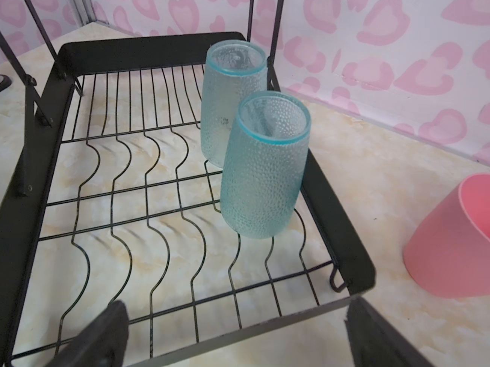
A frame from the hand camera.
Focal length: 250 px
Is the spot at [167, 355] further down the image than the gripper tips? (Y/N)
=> Y
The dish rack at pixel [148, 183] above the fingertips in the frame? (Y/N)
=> Y
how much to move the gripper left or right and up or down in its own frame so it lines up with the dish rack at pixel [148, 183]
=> left by 97 mm and down by 56 mm
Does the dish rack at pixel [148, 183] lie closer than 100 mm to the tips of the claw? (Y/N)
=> N
